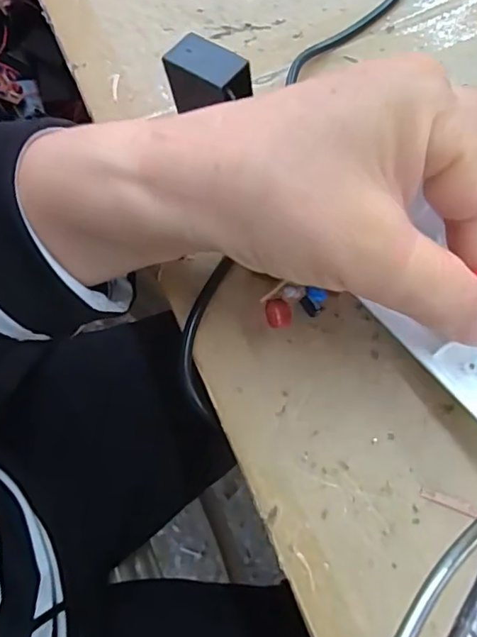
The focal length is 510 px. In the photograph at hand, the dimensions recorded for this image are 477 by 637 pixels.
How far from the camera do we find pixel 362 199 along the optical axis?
0.123m

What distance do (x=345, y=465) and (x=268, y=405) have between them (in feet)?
0.110

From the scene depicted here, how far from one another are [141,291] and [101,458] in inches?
11.06

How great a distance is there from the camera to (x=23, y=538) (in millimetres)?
320

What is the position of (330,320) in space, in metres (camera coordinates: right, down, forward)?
(0.036, 0.001, 0.197)

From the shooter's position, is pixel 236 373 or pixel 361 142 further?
pixel 236 373

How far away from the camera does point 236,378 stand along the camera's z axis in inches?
7.64

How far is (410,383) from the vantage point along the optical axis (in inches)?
7.36

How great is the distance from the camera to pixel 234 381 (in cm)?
19.4

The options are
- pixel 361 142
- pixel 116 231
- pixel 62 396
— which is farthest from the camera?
pixel 62 396

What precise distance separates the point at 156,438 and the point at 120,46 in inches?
10.29

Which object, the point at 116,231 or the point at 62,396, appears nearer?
the point at 116,231

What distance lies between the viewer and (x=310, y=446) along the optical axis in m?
0.183

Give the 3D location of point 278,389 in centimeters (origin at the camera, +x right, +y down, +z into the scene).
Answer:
(1.5, 2.5, 19.0)

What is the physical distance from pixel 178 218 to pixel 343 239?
0.149ft

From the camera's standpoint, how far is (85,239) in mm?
168

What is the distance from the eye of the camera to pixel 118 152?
0.145 m

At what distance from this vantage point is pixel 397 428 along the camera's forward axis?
0.182 metres

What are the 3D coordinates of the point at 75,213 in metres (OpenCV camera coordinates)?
(-0.049, -0.032, 0.159)

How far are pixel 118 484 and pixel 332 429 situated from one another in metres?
0.252

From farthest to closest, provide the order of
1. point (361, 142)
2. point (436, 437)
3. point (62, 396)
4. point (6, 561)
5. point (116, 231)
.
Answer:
point (62, 396)
point (6, 561)
point (436, 437)
point (116, 231)
point (361, 142)

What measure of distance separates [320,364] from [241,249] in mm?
72

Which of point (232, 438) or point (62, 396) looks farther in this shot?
point (62, 396)
